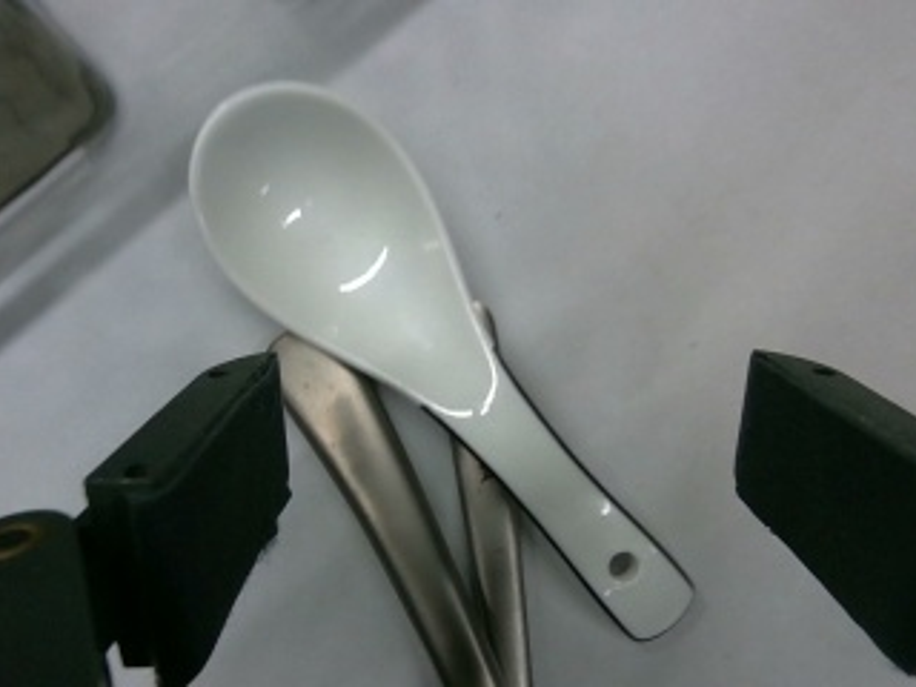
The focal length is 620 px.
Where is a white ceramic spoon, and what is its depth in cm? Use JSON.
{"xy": [319, 213], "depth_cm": 12.5}
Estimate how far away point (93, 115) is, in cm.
13.3
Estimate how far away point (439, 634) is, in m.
0.123
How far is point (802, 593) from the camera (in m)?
0.131
